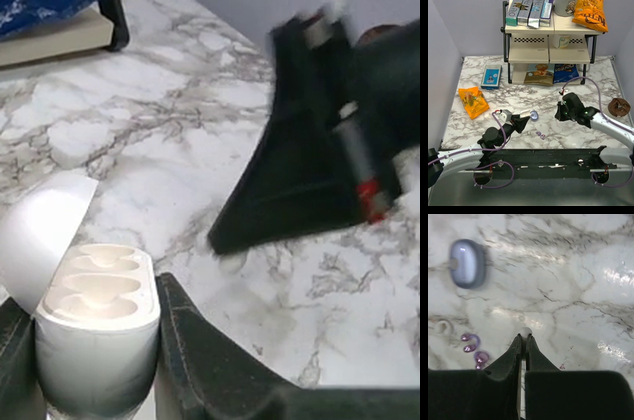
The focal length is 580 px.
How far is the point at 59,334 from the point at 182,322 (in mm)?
24

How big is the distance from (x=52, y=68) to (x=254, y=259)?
0.265 meters

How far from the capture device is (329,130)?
26.9 cm

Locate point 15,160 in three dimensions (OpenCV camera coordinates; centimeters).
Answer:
(-14.6, -3.7, 41.8)

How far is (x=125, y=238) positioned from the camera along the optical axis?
16.13 inches

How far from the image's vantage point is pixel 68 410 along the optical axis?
0.102 m

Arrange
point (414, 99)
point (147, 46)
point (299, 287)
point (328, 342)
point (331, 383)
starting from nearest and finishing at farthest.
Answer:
point (414, 99), point (331, 383), point (328, 342), point (299, 287), point (147, 46)

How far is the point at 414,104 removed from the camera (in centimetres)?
26.2

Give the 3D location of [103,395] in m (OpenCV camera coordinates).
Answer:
(-0.019, 0.033, 0.100)

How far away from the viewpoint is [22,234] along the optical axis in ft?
0.336

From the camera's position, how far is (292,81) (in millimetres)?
274

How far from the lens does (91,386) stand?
0.324 feet

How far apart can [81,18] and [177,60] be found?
0.138 metres

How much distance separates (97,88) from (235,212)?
287mm

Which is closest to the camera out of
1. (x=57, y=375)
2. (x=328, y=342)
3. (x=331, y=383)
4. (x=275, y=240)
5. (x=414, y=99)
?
(x=57, y=375)

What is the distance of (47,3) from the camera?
1.572ft

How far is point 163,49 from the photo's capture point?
667mm

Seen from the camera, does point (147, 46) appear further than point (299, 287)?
Yes

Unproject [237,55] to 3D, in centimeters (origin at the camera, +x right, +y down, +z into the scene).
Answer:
(3.2, -19.5, 73.9)

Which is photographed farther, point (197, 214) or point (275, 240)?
point (197, 214)

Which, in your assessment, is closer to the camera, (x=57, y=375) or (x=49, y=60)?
(x=57, y=375)

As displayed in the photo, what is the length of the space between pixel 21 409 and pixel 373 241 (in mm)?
495

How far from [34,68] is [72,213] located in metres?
0.457
